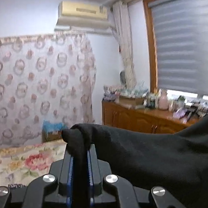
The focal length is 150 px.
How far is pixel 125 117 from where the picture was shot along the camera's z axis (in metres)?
2.222

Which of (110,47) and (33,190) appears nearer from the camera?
(33,190)

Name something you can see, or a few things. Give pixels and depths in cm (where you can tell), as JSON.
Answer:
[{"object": "floral cover", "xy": [13, 165], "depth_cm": 107.8}, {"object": "small black garment", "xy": [158, 157]}]

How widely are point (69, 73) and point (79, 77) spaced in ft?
0.601

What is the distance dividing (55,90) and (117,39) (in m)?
1.478

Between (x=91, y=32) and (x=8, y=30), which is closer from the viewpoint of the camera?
(x=8, y=30)

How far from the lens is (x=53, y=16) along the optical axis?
1.972m

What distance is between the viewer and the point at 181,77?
1884 millimetres

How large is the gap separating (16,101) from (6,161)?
3.350ft

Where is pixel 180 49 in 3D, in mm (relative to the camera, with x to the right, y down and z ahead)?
(1062, -729, 1809)

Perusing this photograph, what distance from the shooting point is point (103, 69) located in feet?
8.622

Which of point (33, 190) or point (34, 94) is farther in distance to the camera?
point (34, 94)

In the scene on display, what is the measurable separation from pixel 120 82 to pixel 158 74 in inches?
33.77

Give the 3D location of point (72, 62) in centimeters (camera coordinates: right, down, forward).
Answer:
(-46.9, -64.3, 226.2)

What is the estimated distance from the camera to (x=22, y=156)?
124.6cm

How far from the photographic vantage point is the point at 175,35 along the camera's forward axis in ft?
5.968

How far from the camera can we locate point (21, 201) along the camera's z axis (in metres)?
0.057

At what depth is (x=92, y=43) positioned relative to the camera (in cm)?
242.3
